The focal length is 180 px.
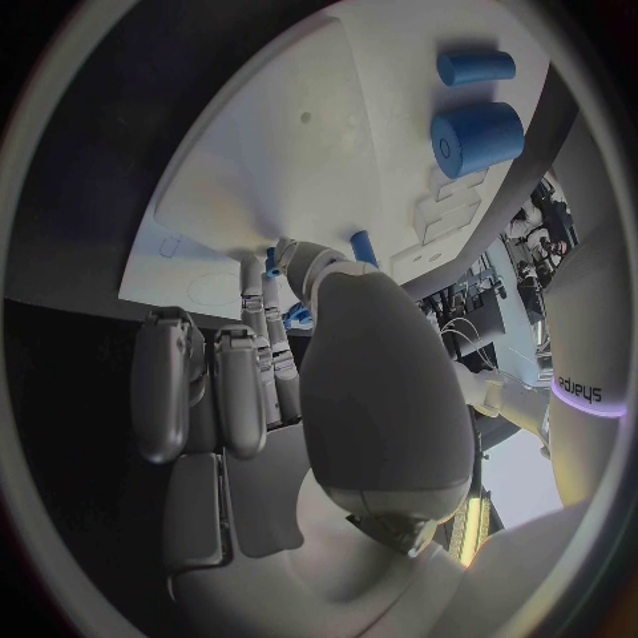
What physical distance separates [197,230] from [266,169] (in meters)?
0.050

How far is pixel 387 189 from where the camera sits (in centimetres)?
11.6

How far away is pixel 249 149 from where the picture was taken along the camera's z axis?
62 mm

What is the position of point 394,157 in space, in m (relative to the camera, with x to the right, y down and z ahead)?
(0.051, -0.084, 0.092)

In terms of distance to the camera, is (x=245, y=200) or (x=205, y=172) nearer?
(x=205, y=172)

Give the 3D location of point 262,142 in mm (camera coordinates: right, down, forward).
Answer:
(-23, -62, 62)

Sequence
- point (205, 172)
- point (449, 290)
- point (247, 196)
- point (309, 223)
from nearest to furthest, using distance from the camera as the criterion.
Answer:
point (205, 172) → point (247, 196) → point (309, 223) → point (449, 290)

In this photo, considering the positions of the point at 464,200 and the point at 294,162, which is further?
the point at 464,200

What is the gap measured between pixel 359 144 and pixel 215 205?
7.9cm

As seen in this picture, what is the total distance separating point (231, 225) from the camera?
94 millimetres

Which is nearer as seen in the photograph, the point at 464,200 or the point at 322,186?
the point at 322,186

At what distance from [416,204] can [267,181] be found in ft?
0.447

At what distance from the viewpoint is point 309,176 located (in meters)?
0.084

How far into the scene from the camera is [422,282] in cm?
42.4

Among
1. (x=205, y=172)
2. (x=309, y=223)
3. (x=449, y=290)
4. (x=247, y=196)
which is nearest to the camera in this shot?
(x=205, y=172)

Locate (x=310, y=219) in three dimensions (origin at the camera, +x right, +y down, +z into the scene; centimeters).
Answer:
(-0.3, -5.3, 11.2)

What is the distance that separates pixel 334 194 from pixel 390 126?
4.7 centimetres

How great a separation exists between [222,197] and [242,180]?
1.3 cm

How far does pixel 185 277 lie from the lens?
0.136 m

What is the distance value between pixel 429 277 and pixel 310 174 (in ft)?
1.421

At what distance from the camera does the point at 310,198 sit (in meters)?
0.098

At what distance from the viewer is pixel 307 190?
92 mm

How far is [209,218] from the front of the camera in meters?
0.084
